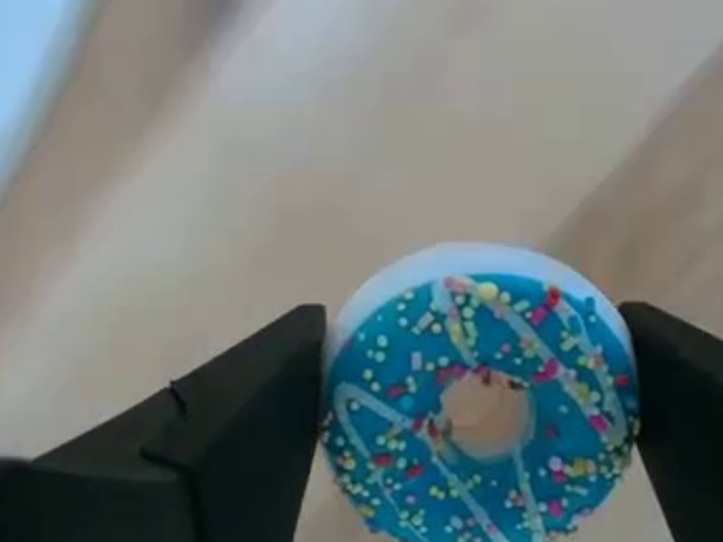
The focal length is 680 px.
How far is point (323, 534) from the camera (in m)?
0.169
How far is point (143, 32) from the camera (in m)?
0.153
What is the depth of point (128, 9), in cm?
15.2
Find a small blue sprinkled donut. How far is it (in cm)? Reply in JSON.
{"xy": [478, 317], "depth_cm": 8.5}
